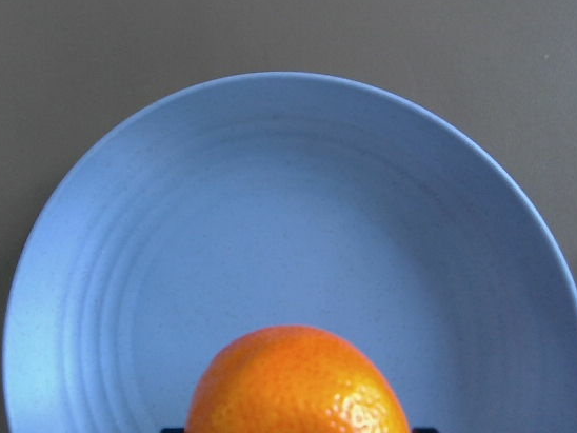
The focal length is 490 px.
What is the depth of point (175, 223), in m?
0.22
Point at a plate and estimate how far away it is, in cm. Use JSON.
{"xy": [259, 200], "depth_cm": 21.4}
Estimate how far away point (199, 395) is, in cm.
12.2
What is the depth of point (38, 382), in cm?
20.2
